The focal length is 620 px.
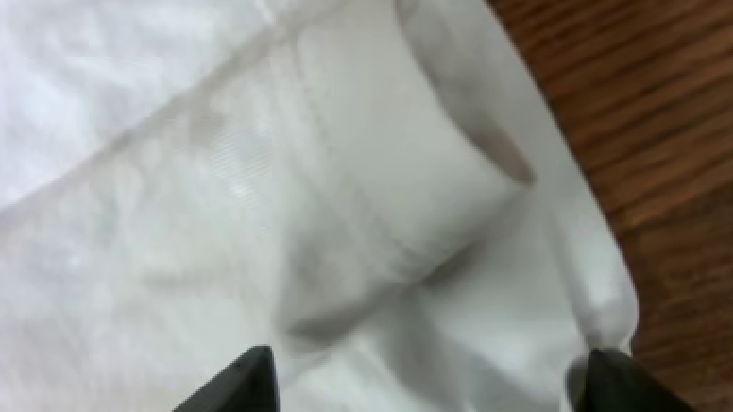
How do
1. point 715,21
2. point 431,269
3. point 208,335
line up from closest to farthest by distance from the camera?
point 715,21, point 431,269, point 208,335

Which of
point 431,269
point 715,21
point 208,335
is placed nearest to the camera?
point 715,21

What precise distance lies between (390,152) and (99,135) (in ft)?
0.222

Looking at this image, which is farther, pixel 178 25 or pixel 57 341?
pixel 57 341

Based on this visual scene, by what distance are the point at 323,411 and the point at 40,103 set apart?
0.088 meters

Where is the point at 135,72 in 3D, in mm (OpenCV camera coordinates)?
(-46, -27, 127)

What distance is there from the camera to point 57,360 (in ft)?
0.495

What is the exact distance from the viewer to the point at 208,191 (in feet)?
0.397

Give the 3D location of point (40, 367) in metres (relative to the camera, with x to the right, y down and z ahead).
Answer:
(-0.074, 0.036, 0.154)

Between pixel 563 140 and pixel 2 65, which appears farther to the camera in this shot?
pixel 2 65

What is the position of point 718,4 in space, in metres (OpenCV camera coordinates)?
(0.052, -0.030, 0.083)

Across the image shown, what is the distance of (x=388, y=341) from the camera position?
114mm

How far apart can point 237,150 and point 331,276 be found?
2.9 centimetres

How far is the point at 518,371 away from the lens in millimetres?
106

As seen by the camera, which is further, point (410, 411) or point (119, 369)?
point (119, 369)

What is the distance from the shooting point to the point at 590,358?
9.4 cm

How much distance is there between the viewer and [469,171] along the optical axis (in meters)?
0.095

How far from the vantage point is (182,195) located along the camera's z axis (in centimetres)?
12.4

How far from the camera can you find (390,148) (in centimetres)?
10.1

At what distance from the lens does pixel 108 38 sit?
0.418 feet

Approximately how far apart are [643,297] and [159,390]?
10.2cm

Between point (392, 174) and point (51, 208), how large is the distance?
0.081 m

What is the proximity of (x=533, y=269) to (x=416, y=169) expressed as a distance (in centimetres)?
2.6
